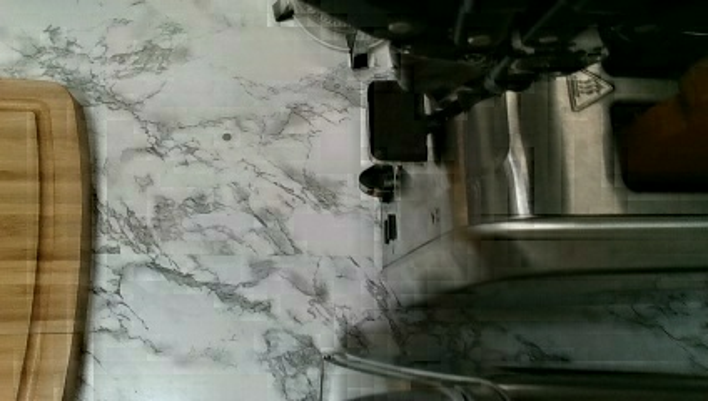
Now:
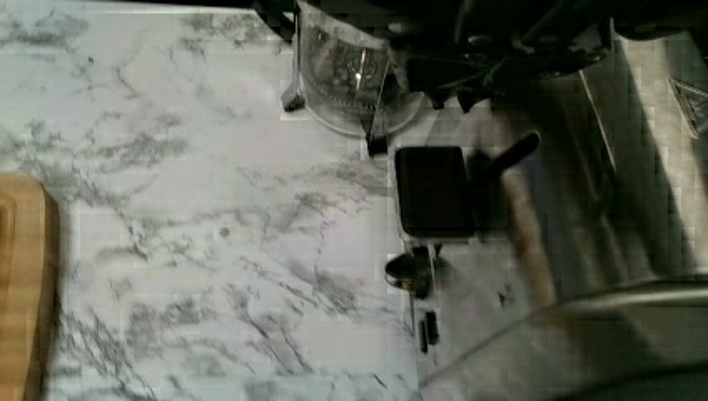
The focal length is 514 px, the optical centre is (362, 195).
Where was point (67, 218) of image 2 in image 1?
[92, 120]
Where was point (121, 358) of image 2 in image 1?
[150, 239]
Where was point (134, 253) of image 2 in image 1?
[152, 152]
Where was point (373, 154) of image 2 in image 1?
[355, 68]
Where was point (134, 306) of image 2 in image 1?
[156, 198]
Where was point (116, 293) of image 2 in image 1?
[140, 186]
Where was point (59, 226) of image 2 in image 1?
[86, 128]
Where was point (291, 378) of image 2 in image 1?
[285, 258]
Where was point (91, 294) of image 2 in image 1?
[119, 187]
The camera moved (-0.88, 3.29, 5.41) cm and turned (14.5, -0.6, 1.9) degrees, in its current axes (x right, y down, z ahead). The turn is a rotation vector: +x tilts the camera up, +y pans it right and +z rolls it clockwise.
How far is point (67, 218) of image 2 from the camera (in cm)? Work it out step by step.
Match in image 1: (92, 120)
Lens distortion: small
Without the rotation = (92, 120) rotated by (-14.5, 0.6, -1.9) degrees = (99, 260)
Shift in y = 260 - 218 = 42 px
Pixels from centre = 260 - 195 = 65 px
Depth = (focal length × move down - pixels from centre × move ahead) / shift = (514 × 3.29 - 65 × 5.41) / 42 = (1691.06 - 351.65) / 42 = 1339.41 / 42 = 31.9 cm
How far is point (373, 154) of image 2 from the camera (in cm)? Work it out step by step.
Match in image 1: (355, 68)
Lens distortion: small
Without the rotation = (355, 68) rotated by (-14.5, 0.6, -1.9) degrees = (359, 201)
Shift in y = 201 - 154 = 47 px
Pixels from centre = 201 - 195 = 6 px
Depth = (focal length × move down - pixels from centre × move ahead) / shift = (514 × 3.29 - 6 × 5.41) / 47 = (1691.06 - 32.46) / 47 = 1658.6 / 47 = 35.3 cm
